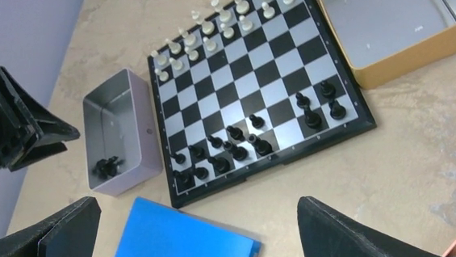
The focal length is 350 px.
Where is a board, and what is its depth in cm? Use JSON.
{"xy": [271, 63], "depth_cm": 47.3}
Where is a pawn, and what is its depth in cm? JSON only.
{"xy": [269, 12], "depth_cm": 49.3}
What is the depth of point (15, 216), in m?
0.735
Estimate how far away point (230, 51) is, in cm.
51.6
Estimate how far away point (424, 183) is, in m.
0.355
